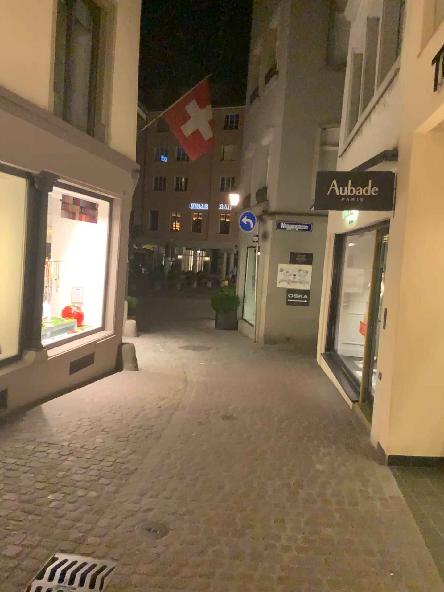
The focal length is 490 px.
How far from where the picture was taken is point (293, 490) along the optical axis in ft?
12.0

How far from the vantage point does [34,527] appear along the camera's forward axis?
9.63 feet

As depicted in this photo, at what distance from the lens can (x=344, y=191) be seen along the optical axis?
188 inches

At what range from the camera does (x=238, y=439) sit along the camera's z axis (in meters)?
4.73

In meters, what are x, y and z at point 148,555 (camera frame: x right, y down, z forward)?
(-0.41, 1.48, 2.75)

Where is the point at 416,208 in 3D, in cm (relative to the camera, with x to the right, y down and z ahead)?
(163, -68, 412)

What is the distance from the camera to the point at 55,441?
14.1 ft

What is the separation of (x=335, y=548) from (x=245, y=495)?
81cm

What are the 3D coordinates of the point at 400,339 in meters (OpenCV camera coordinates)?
(1.56, 0.44, 4.28)

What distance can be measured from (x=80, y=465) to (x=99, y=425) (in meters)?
0.96

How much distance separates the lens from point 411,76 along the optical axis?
3.93m

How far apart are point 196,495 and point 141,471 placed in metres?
0.57

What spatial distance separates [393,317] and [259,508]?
2.01 m

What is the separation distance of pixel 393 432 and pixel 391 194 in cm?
216

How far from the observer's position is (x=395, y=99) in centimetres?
421

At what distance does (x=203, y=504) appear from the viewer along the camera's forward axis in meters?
3.37

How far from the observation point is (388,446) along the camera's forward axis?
14.3 feet
